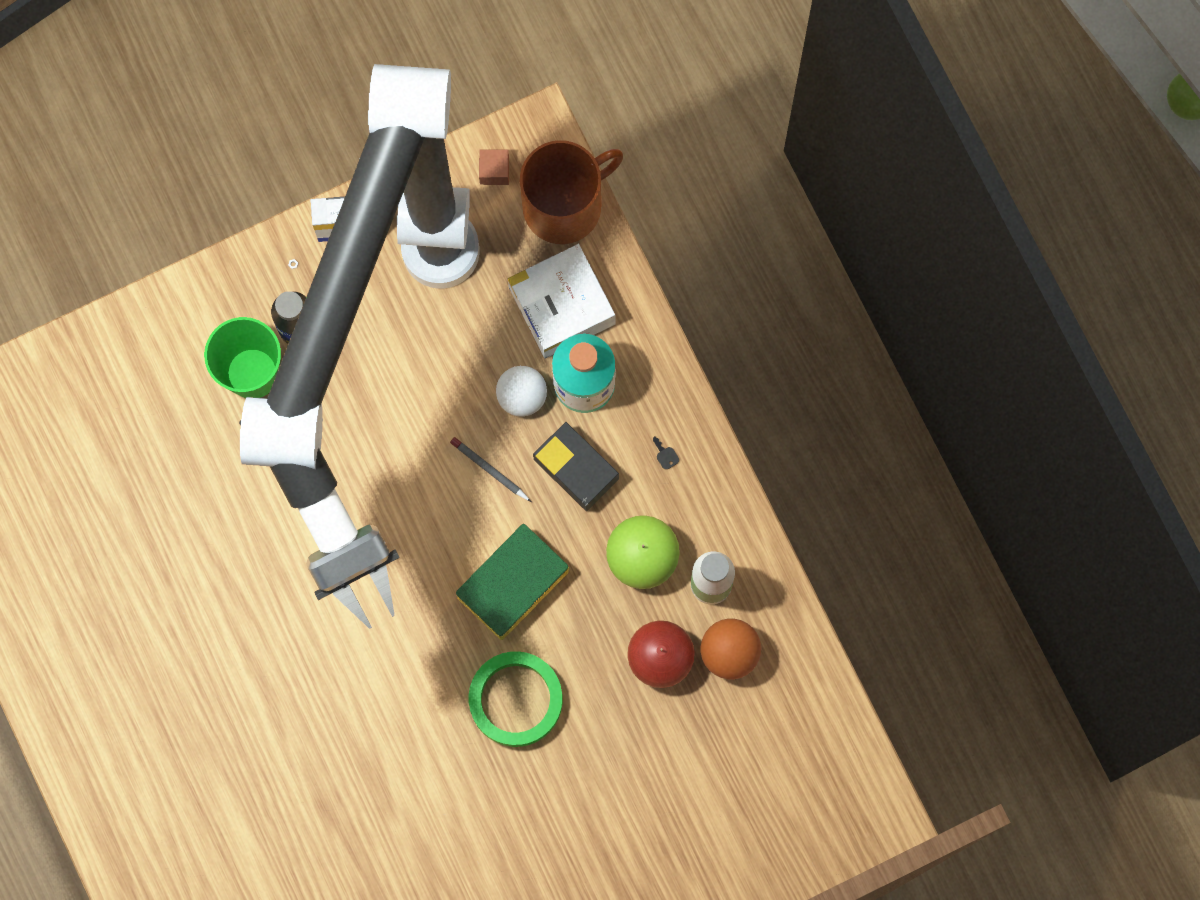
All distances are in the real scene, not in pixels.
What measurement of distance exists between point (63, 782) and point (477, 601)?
0.497 meters

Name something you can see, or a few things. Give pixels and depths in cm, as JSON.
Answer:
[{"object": "block", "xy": [493, 167], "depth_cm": 367.5}, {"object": "bottle", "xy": [584, 373], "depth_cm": 353.8}]

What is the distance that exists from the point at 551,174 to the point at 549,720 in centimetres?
62.4

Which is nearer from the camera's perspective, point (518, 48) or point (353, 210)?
point (353, 210)

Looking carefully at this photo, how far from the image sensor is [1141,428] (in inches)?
178.33

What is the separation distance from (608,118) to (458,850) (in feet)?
4.574

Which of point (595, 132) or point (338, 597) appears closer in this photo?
point (338, 597)

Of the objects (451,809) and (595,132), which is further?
(595,132)

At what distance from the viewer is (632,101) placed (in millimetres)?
4618

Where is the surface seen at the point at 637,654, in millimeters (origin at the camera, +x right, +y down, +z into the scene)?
(41, 223, 3548)

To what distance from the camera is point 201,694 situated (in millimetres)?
3601

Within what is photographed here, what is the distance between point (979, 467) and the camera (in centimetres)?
429.6

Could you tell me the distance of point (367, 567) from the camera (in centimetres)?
321.2

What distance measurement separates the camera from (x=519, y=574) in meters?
3.585

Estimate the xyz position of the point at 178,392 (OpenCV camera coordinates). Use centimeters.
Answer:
(-47.4, -6.5, 366.3)

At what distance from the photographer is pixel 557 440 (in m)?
3.611

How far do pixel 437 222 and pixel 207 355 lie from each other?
30.9 cm

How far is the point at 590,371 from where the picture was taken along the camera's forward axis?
11.607 feet
